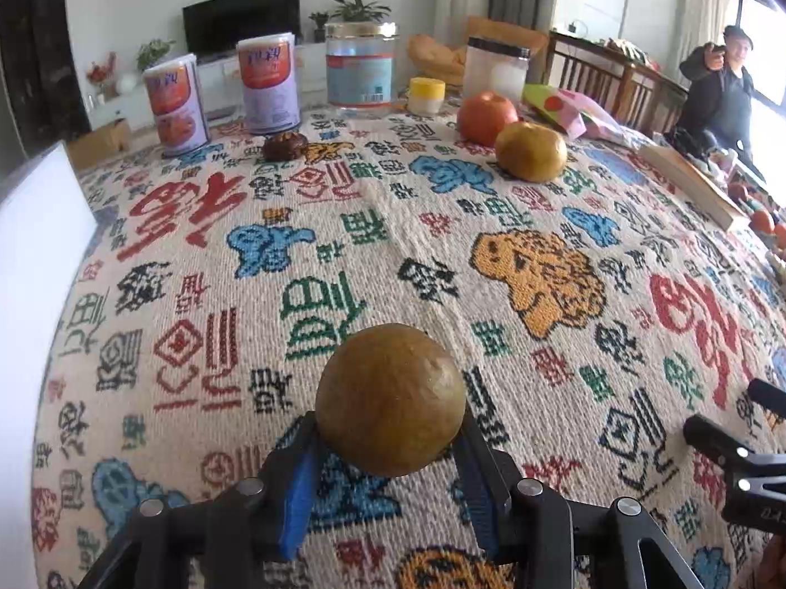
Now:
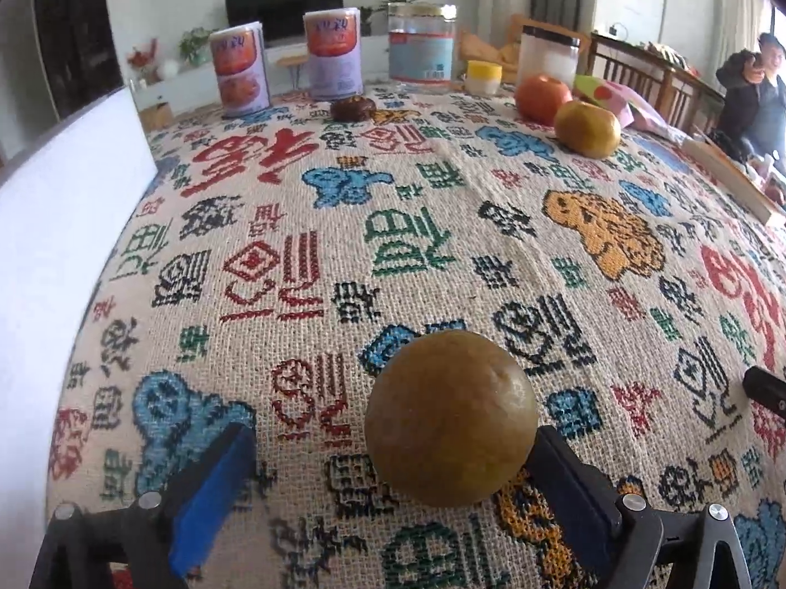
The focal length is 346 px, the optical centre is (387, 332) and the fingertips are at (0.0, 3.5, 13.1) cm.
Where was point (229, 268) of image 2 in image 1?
[159, 351]
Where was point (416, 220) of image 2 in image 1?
[332, 289]
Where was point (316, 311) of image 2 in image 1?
[234, 401]
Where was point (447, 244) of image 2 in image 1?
[361, 317]
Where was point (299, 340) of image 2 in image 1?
[221, 432]
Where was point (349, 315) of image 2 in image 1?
[263, 406]
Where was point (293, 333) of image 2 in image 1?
[215, 424]
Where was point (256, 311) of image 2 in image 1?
[182, 401]
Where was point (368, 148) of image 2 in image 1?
[295, 196]
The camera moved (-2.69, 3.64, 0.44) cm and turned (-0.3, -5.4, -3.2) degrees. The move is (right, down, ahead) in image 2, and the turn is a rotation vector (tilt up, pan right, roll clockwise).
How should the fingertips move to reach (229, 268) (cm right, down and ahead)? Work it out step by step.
Same point in image 1: (159, 351)
Lens distortion: too large to triangulate
Depth: about 16.4 cm
Right of the camera: about -8.2 cm
Down from the camera: about -3.3 cm
Offset = (right, down, depth) - fingertips = (-8.2, -3.3, 16.4) - (0.0, 3.5, 13.1) = (-8.2, -6.8, 3.3) cm
Between the fingers? no
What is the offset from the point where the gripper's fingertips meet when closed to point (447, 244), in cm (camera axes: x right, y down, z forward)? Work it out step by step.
Same point in image 1: (361, 317)
Lens distortion: small
Corrected for the turn = (361, 317) rotated by (0.3, 5.4, 3.2) degrees = (395, 315)
Disparity in y = 315 - 244 = 71 px
Pixels from centre = 315 - 332 = -17 px
Depth = (focal length * move down - pixels from centre * move ahead) / disparity = (346 * 3.64 - (-17) * 0.44) / 71 = (1259.44 - (-7.48)) / 71 = 1266.92 / 71 = 17.8 cm
Right of the camera: about 3.2 cm
Down from the camera: about -4.7 cm
Offset = (right, down, depth) - fingertips = (3.2, -4.7, 17.8) - (0.0, 3.5, 13.1) = (3.2, -8.2, 4.7) cm
Between the fingers? no
